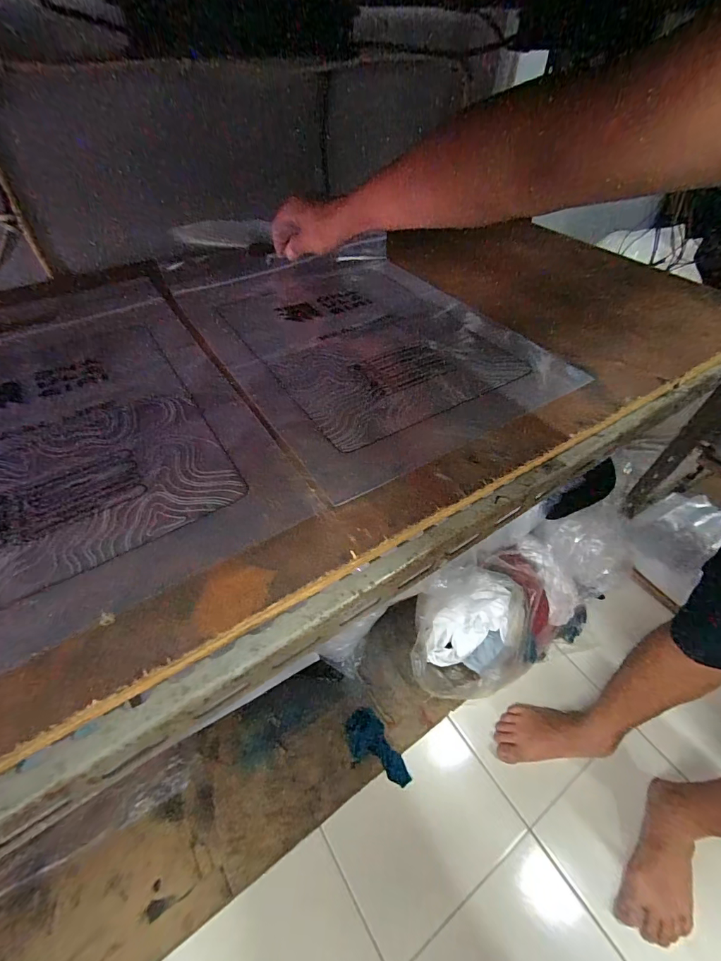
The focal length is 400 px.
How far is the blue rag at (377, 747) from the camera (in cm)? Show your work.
Edge pixels: (359, 708), (404, 788)
Real size ≈ 17.3 cm
Apparent size = sqrt((404 - 359)^2 + (788 - 708)^2) = 92 px
Depth = focal length * real size / apparent size = 400 * 17.3 / 92 = 75.2 cm
